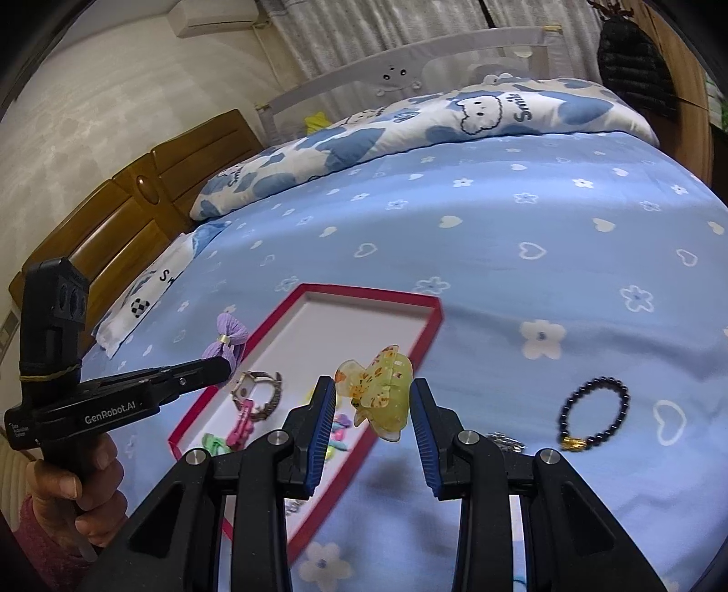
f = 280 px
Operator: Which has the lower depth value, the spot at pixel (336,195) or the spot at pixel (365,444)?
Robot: The spot at pixel (365,444).
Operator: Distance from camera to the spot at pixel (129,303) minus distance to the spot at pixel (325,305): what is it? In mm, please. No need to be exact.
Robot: Approx. 340 mm.
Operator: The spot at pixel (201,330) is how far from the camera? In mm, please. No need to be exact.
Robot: Approx. 469 mm.
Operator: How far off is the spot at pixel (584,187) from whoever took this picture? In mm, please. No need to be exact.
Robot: Approx. 354 mm.
